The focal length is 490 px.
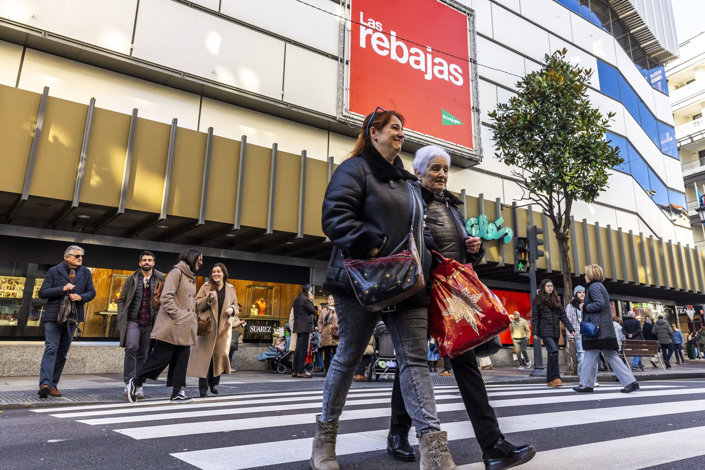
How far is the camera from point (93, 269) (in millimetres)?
11844

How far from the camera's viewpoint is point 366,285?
8.09ft

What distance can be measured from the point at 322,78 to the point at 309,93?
0.70 meters

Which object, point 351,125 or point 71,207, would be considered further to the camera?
point 351,125

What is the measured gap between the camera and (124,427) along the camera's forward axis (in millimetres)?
3994

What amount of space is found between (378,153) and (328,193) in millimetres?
417

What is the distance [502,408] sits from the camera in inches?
213

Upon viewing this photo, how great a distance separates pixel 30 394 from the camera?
6.70 m

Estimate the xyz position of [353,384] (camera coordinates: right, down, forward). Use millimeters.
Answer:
(17, 2922, 9602)

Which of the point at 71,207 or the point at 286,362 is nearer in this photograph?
the point at 71,207

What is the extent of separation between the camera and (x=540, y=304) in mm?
9305

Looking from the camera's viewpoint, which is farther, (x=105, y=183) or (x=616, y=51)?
(x=616, y=51)

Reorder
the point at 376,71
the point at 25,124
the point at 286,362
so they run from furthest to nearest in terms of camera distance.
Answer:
the point at 376,71
the point at 286,362
the point at 25,124

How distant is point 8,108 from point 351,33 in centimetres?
989

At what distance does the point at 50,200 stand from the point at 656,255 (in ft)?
78.2

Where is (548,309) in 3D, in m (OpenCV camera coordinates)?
(3.72, 1.40, 9.30)

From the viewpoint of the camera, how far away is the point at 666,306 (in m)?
27.2

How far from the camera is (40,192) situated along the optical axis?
960 centimetres

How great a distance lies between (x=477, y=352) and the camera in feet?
9.77

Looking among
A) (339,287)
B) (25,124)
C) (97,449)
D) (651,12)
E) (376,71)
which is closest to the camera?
(339,287)

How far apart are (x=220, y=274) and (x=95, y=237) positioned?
21.7ft

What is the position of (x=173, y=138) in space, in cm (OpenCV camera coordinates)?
(-411, -223, 1125)

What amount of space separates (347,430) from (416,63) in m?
15.1
